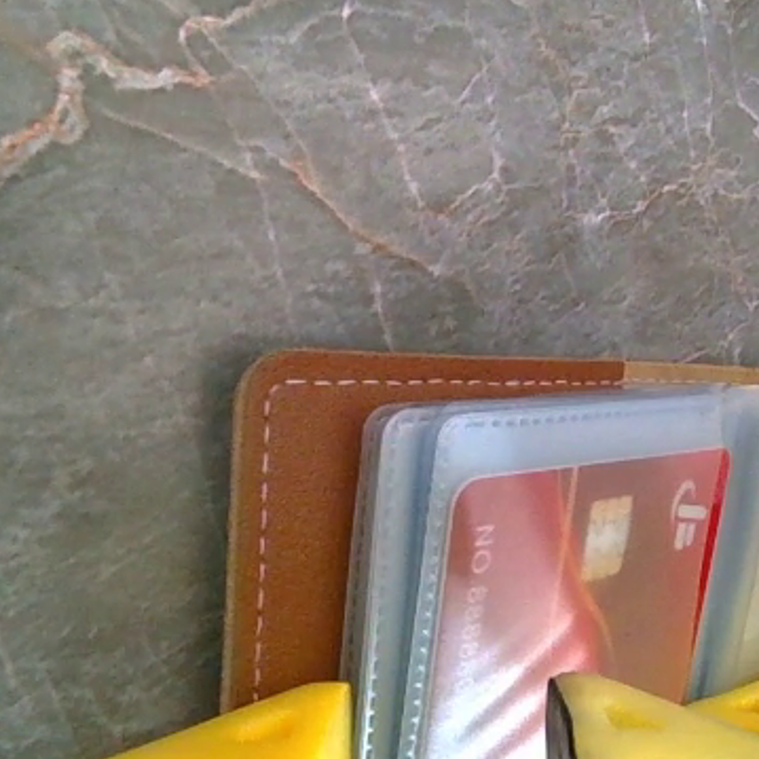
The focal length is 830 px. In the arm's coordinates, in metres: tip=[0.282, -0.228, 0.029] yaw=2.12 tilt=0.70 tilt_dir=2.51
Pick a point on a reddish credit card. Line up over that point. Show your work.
Reddish credit card: at (578, 567)
Where the gripper would land: (446, 707)
Offset right in the image ≈ 0.020 m
Offset up in the image ≈ 0.012 m
Image right, in the arm's axes = (cos(yaw), sin(yaw)) = (cos(2.12), sin(2.12)) = (-0.522, 0.853)
Image up, in the arm's axes = (-sin(yaw), cos(yaw)) = (-0.853, -0.522)
Move = offset right · image right + offset up · image up = 0.020 · (-0.522, 0.853) + 0.012 · (-0.853, -0.522) = (-0.021, 0.011) m
Goal = tip + move = (0.282, -0.228) + (-0.021, 0.011) = (0.261, -0.217) m
Distance to move = √((-0.021)² + 0.011²) = 0.024 m
Lined up to begin with (within 0.02 m)? 0.024 ≥ 0.02, so no
